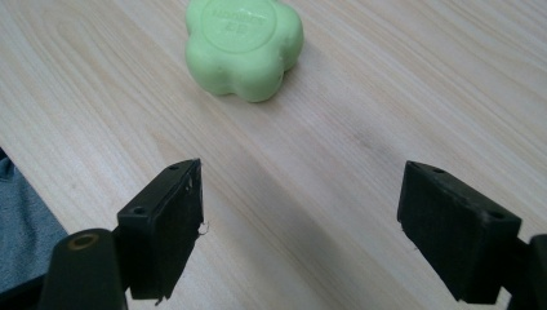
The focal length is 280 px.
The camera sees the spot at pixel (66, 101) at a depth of 6.6 inches.
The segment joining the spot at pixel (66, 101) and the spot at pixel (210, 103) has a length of 3.4 inches.
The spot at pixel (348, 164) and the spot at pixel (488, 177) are 3.1 inches apart.
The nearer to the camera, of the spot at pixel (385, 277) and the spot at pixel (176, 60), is the spot at pixel (385, 277).
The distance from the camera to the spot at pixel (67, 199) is 6.0 inches.
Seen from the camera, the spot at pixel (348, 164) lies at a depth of 6.3 inches.
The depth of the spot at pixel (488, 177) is 6.2 inches.
